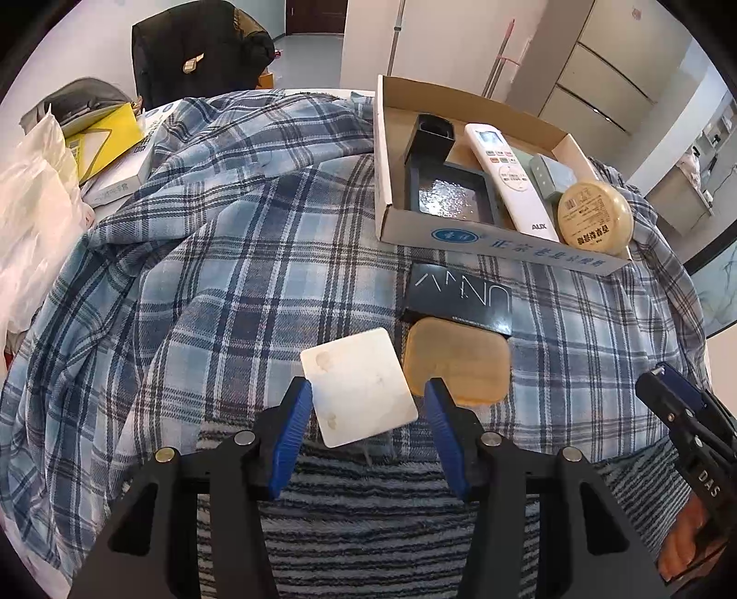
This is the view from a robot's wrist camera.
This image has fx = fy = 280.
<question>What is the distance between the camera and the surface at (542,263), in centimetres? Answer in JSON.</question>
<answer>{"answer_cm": 19.7}</answer>
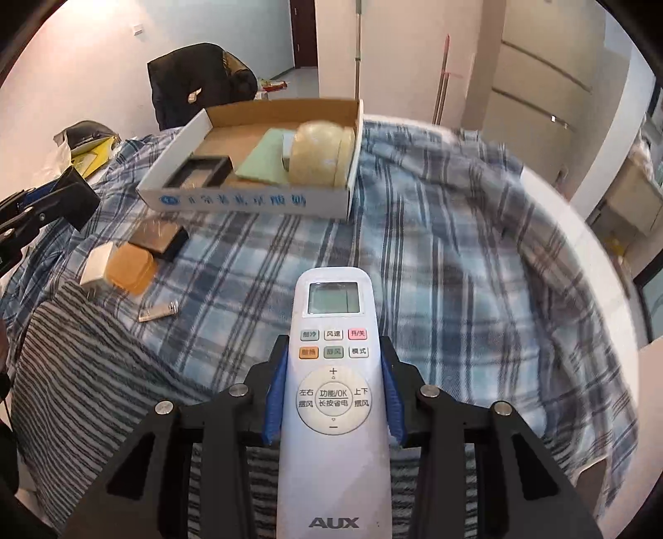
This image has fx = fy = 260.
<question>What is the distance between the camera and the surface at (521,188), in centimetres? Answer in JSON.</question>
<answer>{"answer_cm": 19.1}</answer>
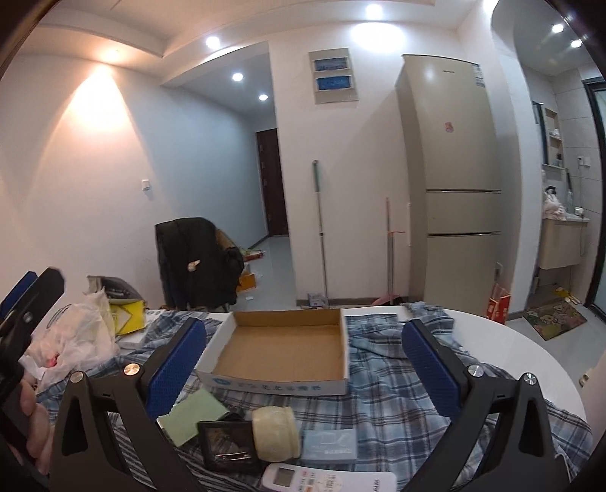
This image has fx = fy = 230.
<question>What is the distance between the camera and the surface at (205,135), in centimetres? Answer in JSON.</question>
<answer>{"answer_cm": 260.7}</answer>
